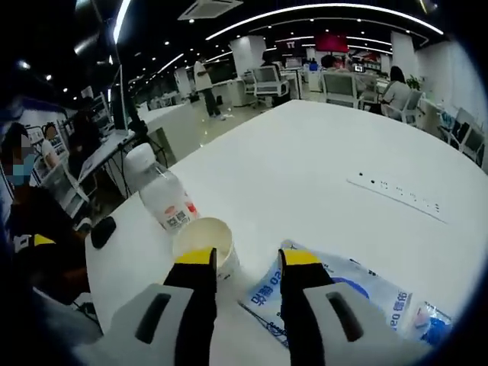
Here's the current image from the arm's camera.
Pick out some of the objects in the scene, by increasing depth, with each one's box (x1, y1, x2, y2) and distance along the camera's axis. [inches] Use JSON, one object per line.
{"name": "clear plastic bottle", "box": [125, 143, 198, 236], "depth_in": 6.4}
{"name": "white paper cup", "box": [173, 217, 239, 281], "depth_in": 7.2}
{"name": "office chair", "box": [322, 72, 360, 109], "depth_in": 57.6}
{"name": "office chair", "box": [252, 66, 290, 97], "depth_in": 96.7}
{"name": "office chair", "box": [241, 71, 265, 109], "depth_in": 126.7}

